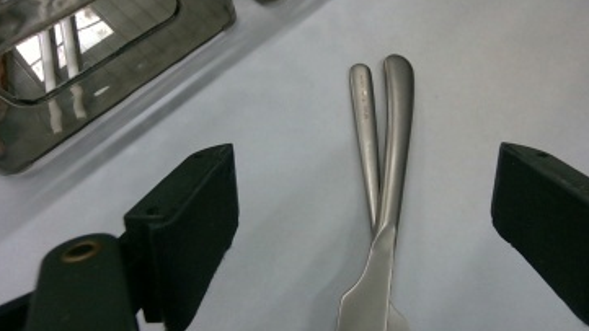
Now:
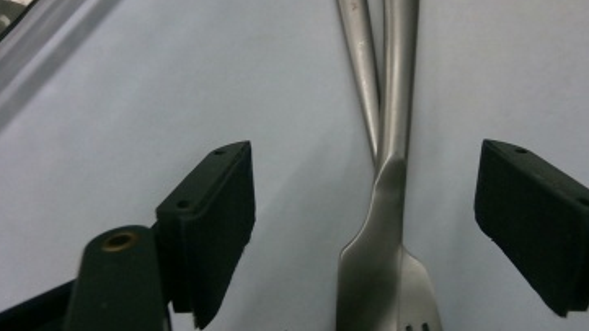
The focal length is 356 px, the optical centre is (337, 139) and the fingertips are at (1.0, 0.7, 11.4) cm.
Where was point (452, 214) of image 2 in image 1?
[432, 280]
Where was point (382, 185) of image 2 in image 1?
[379, 245]
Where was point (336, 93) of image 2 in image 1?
[347, 176]
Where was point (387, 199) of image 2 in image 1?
[382, 255]
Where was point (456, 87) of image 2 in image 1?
[436, 181]
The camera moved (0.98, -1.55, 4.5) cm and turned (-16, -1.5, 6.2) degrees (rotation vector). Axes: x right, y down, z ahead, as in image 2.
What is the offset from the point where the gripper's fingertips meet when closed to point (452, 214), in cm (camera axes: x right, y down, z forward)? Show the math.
In image 1: (432, 280)
Lens distortion: small
Without the rotation = (432, 280) rotated by (16, 1.5, -6.2) degrees = (445, 164)
Shift in y = 164 − 214 = -50 px
Pixels from centre = 164 − 139 = 25 px
Depth = (focal length × move down − pixels from centre × move ahead) ÷ shift = (356 × (-1.55) − 25 × 4.5) ÷ (-50) = (-551.8 − 112.5) ÷ (-50) = -664.3 ÷ (-50) = 13.3 cm
Right of the camera = (x − centre x) × depth ÷ focal length = (452 − 337) × 13.3 ÷ 356 = 4.3 cm
Down from the camera = (y − centre y) × depth ÷ focal length = (214 − 139) × 13.3 ÷ 356 = 2.8 cm
Offset = (right, down, depth) − fingertips = (4.3, 2.8, 13.3) − (1.0, 0.7, 11.4) = (3.3, 2.1, 1.9) cm
If I closed now, would that point be between the fingertips? no
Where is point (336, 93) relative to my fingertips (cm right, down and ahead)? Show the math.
In image 1: (347, 176)
Lens distortion: small
Without the rotation = (347, 176) rotated by (16, 1.5, -6.2) degrees = (355, 74)
Shift in x = 355 − 336 = 19 px
Pixels from centre = 355 − 337 = 18 px
Depth = (focal length × move right − pixels from centre × move ahead) ÷ shift = (356 × 0.98 − 18 × 4.5) ÷ 19 = (348.88 − 81) ÷ 19 = 267.88 ÷ 19 = 14.1 cm
Right of the camera = (x − centre x) × depth ÷ focal length = (336 − 337) × 14.1 ÷ 356 = 0.0 cm
Down from the camera = (y − centre y) × depth ÷ focal length = (93 − 139) × 14.1 ÷ 356 = -1.8 cm
Offset = (right, down, depth) − fingertips = (0.0, -1.8, 14.1) − (1.0, 0.7, 11.4) = (-1.0, -2.5, 2.7) cm
If I closed now, would that point be between the fingertips? no
